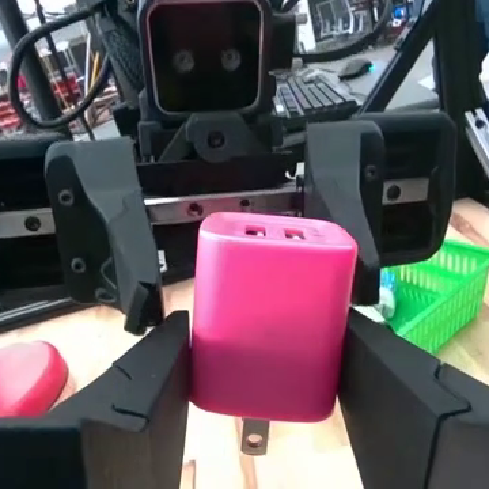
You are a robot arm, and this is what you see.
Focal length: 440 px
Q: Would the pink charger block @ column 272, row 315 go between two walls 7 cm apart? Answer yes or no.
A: Yes.
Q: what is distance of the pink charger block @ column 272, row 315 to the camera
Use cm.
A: 8.8 cm.
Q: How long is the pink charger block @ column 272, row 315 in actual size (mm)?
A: 44 mm.
